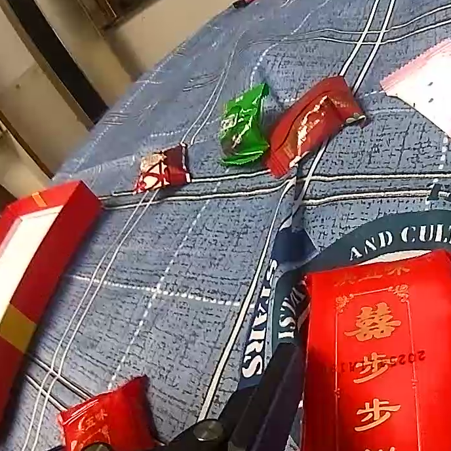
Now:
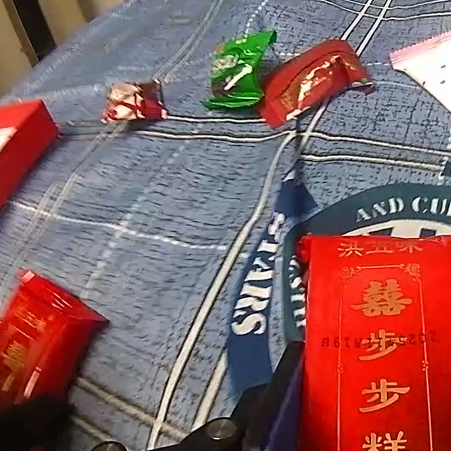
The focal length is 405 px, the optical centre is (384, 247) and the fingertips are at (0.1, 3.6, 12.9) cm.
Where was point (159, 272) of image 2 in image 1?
[185, 326]
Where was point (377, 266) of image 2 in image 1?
[368, 292]
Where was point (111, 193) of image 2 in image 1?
[147, 258]
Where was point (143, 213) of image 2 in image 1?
[173, 274]
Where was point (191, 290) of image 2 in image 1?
[214, 345]
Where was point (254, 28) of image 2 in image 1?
[257, 81]
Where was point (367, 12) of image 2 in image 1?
[365, 40]
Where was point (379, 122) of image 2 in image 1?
[373, 154]
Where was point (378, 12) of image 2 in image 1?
[375, 37]
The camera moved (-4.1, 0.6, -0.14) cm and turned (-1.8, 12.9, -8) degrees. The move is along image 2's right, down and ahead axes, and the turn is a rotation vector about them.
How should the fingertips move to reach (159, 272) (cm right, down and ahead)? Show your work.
Same point in image 1: (185, 326)
Lens distortion: large, but it mostly cancels out here
Without the rotation = (185, 326) rotated by (1.8, -12.9, 8) degrees = (47, 285)
Parallax in x = 47 - 159 = -112 px
Pixels from centre = 47 - 384 = -337 px
Depth = (focal length · move right - pixels from centre · move ahead) / parallax = (405 · (-4.1) - (-337) · (-0.14)) / (-112) = (-1660.5 - 47.18) / (-112) = -1707.68 / (-112) = 15.2 cm
Right of the camera ≈ -9.5 cm
Down from the camera ≈ 1.1 cm
From the fingertips = (right, down, depth) - fingertips = (-9.5, 1.1, 15.2) - (0.1, 3.6, 12.9) = (-9.6, -2.5, 2.3) cm
Is that point where the fingertips would close? no
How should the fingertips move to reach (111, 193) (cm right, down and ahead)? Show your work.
Same point in image 1: (147, 258)
Lens distortion: too large to triangulate
Depth by eye ≈ 18.2 cm
Right of the camera ≈ -14.9 cm
Down from the camera ≈ -2.9 cm
From the fingertips = (right, down, depth) - fingertips = (-14.9, -2.9, 18.2) - (0.1, 3.6, 12.9) = (-15.0, -6.5, 5.3) cm
Is that point where the fingertips would close? no
